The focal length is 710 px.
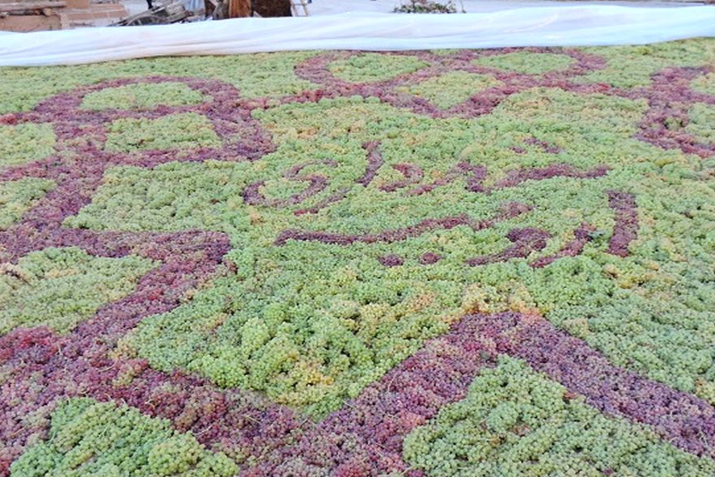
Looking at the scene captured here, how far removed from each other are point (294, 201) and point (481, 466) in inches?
98.0

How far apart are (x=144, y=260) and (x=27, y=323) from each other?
0.69 m

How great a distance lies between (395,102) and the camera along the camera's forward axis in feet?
20.6

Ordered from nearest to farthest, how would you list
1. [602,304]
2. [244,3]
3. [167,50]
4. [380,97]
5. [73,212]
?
[602,304]
[73,212]
[380,97]
[167,50]
[244,3]

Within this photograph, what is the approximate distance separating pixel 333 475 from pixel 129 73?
6.61 m

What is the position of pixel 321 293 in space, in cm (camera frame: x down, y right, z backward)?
(24, -16, -312)

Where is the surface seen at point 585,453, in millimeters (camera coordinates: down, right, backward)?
(659, 697, -2130)

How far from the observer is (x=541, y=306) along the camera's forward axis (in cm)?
294

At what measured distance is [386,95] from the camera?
6.48 meters

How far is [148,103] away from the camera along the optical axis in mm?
6604

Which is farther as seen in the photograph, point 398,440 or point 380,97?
point 380,97

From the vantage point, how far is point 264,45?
8648mm

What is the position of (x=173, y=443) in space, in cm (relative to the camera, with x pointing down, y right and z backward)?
(65, -58, -226)

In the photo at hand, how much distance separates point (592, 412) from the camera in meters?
2.30

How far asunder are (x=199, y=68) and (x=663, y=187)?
5470mm

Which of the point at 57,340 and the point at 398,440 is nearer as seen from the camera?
the point at 398,440

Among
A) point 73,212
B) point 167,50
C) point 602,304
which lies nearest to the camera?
point 602,304

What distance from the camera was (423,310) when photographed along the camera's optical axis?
2945 millimetres

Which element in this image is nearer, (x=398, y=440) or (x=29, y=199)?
(x=398, y=440)

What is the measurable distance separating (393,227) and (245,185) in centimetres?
123

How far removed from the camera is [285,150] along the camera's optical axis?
17.2 ft

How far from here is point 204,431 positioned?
235cm

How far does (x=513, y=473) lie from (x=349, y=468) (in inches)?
19.3
